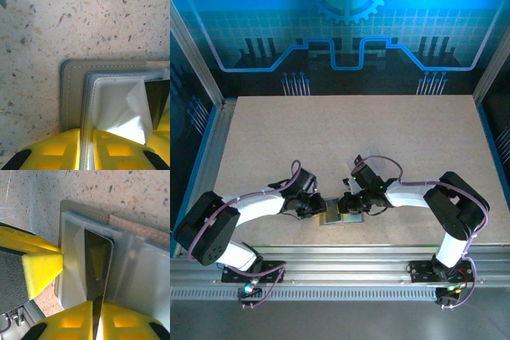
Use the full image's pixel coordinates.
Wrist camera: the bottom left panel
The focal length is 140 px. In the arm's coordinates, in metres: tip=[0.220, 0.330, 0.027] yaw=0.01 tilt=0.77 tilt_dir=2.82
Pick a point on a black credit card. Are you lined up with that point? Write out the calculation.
Black credit card: at (100, 258)
Going straight down, the gripper lands at: (112, 297)
Offset right in the picture ≈ -0.002 m
Offset up in the picture ≈ 0.033 m
Picture right, in the arm's axes = (cos(yaw), sin(yaw)) = (cos(0.01), sin(0.01)) = (1.000, 0.010)
Picture up, in the arm's axes = (-sin(yaw), cos(yaw)) = (-0.010, 1.000)
Move = offset right * picture right + offset up * picture up = -0.002 * (1.000, 0.010) + 0.033 * (-0.010, 1.000) = (-0.002, 0.033) m
New position = tip + move = (0.220, 0.330) + (-0.002, 0.033) = (0.218, 0.363) m
Length of the move = sqrt((-0.002)^2 + 0.033^2) = 0.033 m
Lined up (within 0.02 m)? 0.033 >= 0.02, so no
